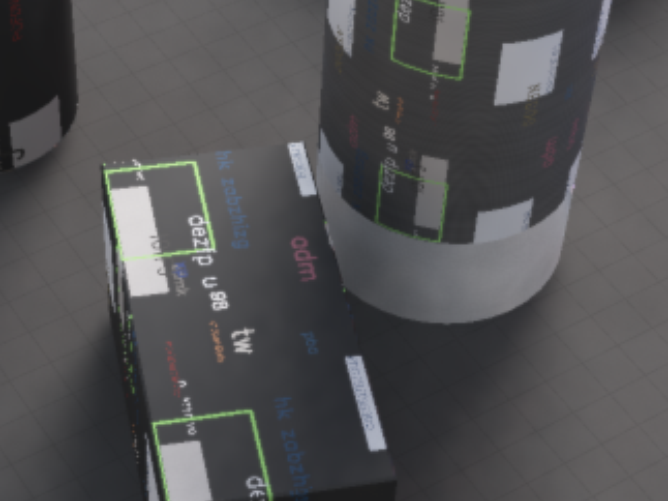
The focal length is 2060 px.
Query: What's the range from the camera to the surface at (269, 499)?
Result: 22.0 inches
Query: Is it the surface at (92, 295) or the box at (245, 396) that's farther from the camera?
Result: the surface at (92, 295)
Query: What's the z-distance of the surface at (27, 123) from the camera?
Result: 28.3 inches
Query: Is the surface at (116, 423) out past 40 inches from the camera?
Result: no
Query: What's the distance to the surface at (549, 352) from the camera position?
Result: 27.2 inches
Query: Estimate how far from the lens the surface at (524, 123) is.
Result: 24.9 inches
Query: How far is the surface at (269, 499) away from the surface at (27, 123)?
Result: 8.4 inches
